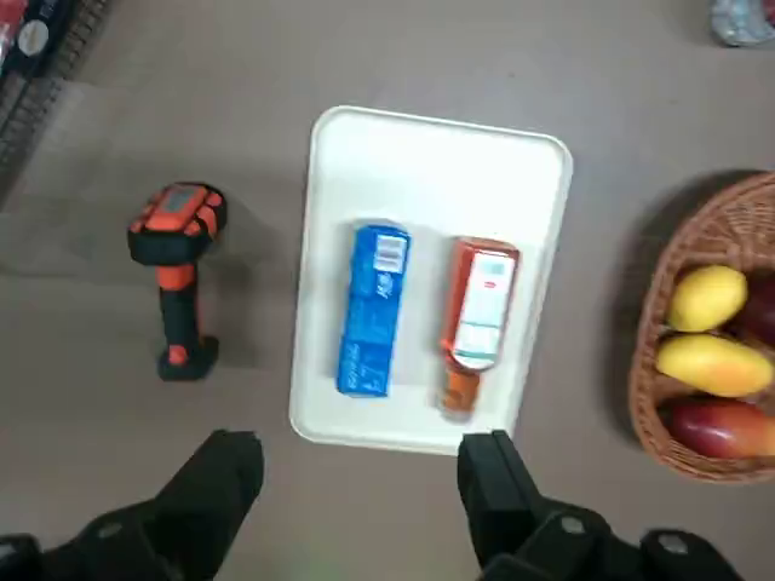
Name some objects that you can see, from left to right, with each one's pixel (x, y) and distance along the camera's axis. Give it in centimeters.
1. gray wire basket: [27, 99], 45.5 cm
2. orange black barcode scanner: [177, 225], 40.9 cm
3. blue box: [380, 253], 45.1 cm
4. white tray: [441, 179], 48.5 cm
5. orange bottle: [483, 270], 45.3 cm
6. yellow mango: [706, 298], 46.9 cm
7. yellow mango: [712, 364], 49.3 cm
8. red mango: [718, 429], 50.9 cm
9. brown wicker basket: [735, 229], 49.6 cm

